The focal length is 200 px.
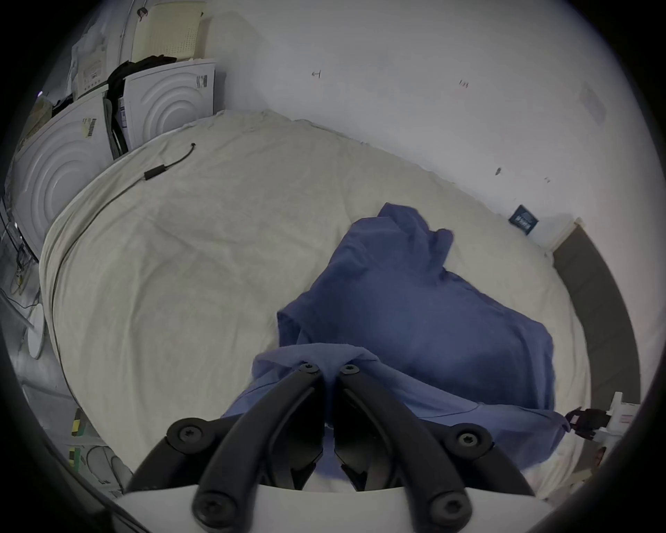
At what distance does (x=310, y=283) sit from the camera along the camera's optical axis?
251 mm

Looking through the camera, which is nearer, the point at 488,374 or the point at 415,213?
the point at 488,374

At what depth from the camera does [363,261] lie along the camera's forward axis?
0.900ft

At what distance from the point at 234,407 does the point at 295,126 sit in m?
0.885

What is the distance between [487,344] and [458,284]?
121mm

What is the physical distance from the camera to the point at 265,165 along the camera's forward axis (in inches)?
16.19

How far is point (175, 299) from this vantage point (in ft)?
0.636

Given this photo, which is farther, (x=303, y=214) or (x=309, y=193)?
(x=309, y=193)

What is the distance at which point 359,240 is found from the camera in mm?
287

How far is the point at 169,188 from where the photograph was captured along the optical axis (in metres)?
0.301

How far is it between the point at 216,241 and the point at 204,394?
0.204 meters

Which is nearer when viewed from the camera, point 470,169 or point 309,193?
point 309,193

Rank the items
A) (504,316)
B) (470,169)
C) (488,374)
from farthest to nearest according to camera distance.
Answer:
(470,169) > (504,316) > (488,374)

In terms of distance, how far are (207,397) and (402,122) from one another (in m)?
1.058

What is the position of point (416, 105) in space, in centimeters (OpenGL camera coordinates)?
(36.1, 70.8, -62.0)

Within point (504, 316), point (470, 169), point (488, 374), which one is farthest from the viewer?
point (470, 169)

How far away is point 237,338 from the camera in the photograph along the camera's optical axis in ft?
0.628

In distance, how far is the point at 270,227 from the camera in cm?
29.5

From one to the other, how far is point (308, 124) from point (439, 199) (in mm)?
630

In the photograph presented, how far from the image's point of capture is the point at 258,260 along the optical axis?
255 millimetres

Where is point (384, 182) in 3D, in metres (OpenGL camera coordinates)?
(0.139, 0.233, -0.493)

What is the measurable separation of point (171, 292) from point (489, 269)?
2.010 ft

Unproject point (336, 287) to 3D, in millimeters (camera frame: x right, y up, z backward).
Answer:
(4, -25, -240)
